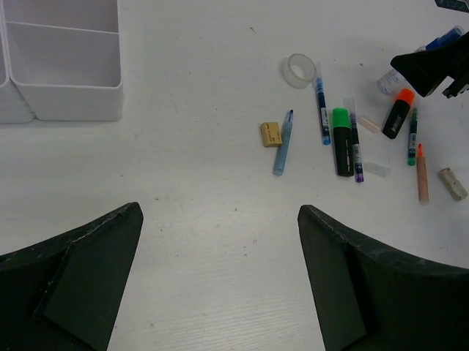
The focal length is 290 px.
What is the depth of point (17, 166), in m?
0.297
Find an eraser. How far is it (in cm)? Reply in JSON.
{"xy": [452, 183], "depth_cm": 46.4}
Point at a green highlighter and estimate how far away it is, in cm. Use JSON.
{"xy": [342, 141], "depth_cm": 41.8}
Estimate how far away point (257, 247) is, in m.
0.347
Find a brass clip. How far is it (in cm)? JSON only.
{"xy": [271, 133], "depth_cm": 38.7}
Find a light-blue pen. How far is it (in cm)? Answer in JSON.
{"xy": [283, 142], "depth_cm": 39.2}
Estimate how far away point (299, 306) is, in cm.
33.9
